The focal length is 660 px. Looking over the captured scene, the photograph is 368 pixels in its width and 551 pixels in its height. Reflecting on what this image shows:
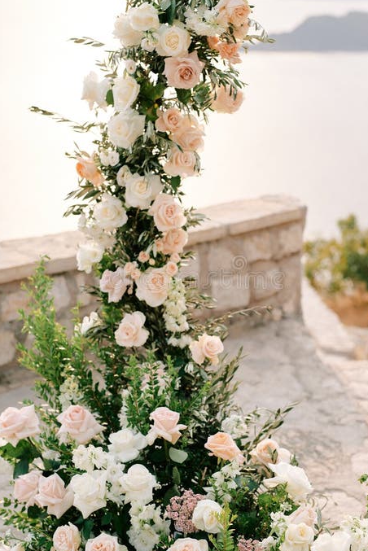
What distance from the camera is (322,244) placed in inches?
374

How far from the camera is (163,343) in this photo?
5.96 feet

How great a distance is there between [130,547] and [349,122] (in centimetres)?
1158

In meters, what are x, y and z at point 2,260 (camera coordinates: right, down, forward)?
(-0.77, -0.07, 2.82)

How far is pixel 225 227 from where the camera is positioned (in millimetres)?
3250

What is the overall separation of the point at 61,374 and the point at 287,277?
2.07 metres

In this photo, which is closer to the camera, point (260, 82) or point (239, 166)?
point (239, 166)

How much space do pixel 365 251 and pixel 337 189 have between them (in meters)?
2.27

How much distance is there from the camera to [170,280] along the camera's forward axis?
172 centimetres

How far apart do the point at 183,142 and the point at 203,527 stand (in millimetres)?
884

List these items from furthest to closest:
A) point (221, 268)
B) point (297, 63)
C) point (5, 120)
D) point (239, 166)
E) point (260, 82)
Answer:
point (297, 63), point (260, 82), point (239, 166), point (5, 120), point (221, 268)

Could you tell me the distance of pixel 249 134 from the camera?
9.90 metres

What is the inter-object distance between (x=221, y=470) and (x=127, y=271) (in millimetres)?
546

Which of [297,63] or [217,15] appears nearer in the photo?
[217,15]

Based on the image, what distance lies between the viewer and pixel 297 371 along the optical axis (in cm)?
314

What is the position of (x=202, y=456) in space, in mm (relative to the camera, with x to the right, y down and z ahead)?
(46, 454, 1654)

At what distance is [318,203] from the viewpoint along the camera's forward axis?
399 inches

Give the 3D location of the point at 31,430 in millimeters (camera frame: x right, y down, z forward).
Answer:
(-348, 355, 1515)

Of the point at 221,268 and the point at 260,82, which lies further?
the point at 260,82

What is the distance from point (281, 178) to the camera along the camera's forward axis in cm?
879

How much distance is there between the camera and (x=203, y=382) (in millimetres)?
1787

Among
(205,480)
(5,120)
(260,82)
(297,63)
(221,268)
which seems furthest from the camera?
(297,63)

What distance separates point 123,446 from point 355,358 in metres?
4.13
